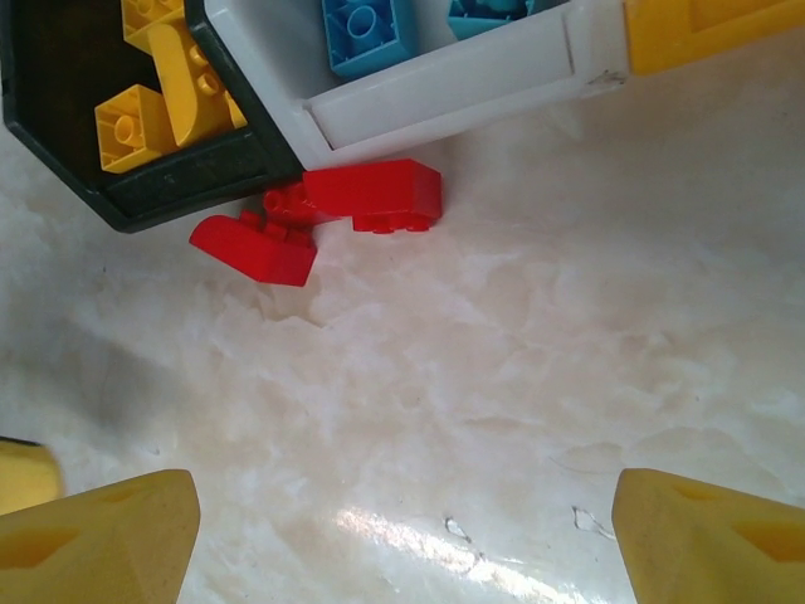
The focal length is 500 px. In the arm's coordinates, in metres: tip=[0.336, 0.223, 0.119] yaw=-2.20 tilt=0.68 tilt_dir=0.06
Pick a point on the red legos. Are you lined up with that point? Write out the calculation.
Red legos: at (377, 195)
Going straight down, the gripper lands at: (532, 412)
Gap right in the picture ≈ -0.048 m
Gap up in the picture ≈ 0.083 m
Picture right, in the arm's axes = (cos(yaw), sin(yaw)) = (cos(-2.20), sin(-2.20)) = (-0.589, -0.808)
Picture up, in the arm's axes = (-sin(yaw), cos(yaw)) = (0.808, -0.589)
Move = gap right * picture right + gap up * picture up = -0.048 * (-0.589, -0.808) + 0.083 * (0.808, -0.589) = (0.095, -0.010) m
New position = tip + move = (0.336, 0.223) + (0.095, -0.010) = (0.431, 0.213) m
Length of the move = sqrt(0.095^2 + (-0.010)^2) = 0.096 m
Lined up (within 0.02 m)? 0.096 >= 0.02, so no
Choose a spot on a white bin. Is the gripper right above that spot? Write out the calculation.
White bin: at (440, 93)
Going straight down, the gripper lands at: (532, 412)
Gap right in the picture ≈ -0.019 m
Gap up in the picture ≈ 0.112 m
Picture right, in the arm's axes = (cos(yaw), sin(yaw)) = (cos(-2.20), sin(-2.20)) = (-0.589, -0.808)
Picture up, in the arm's axes = (-sin(yaw), cos(yaw)) = (0.808, -0.589)
Move = gap right * picture right + gap up * picture up = -0.019 * (-0.589, -0.808) + 0.112 * (0.808, -0.589) = (0.102, -0.051) m
New position = tip + move = (0.336, 0.223) + (0.102, -0.051) = (0.438, 0.172) m
Length of the move = sqrt(0.102^2 + (-0.051)^2) = 0.114 m
Lined up (within 0.02 m)? 0.114 >= 0.02, so no
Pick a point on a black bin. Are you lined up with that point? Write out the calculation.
Black bin: at (189, 189)
Going straight down, the gripper lands at: (532, 412)
Gap right in the picture ≈ -0.142 m
Gap up in the picture ≈ 0.097 m
Picture right, in the arm's axes = (cos(yaw), sin(yaw)) = (cos(-2.20), sin(-2.20)) = (-0.589, -0.808)
Picture up, in the arm's axes = (-sin(yaw), cos(yaw)) = (0.808, -0.589)
Move = gap right * picture right + gap up * picture up = -0.142 * (-0.589, -0.808) + 0.097 * (0.808, -0.589) = (0.162, 0.058) m
New position = tip + move = (0.336, 0.223) + (0.162, 0.058) = (0.498, 0.281) m
Length of the move = sqrt(0.162^2 + 0.058^2) = 0.172 m
Lined up (within 0.02 m)? 0.172 >= 0.02, so no
